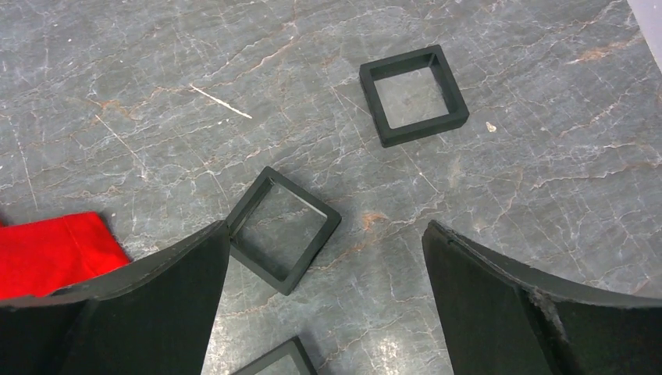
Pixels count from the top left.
[INFO] forward gap from the jaw tips along the gripper's pointing direction to the garment @ [48, 254] (cm): 3.7
[INFO] the garment @ [48, 254] left/right from fingers (cm; positive means right): -20.6
